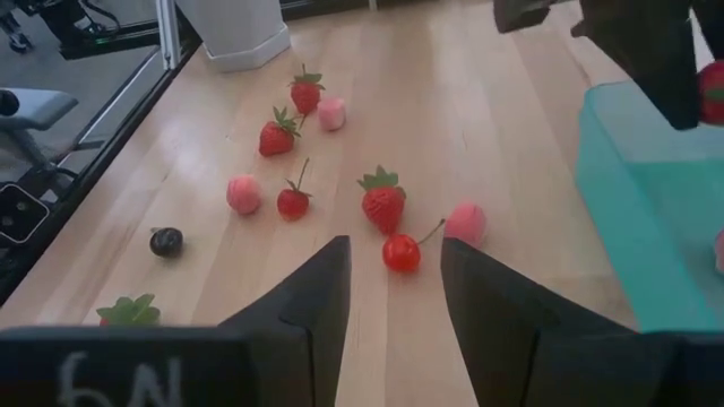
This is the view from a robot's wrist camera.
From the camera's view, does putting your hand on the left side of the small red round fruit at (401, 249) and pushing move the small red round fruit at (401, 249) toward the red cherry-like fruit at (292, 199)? No.
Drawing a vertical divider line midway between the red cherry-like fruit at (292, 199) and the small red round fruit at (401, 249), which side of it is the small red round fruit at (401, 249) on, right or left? Right.
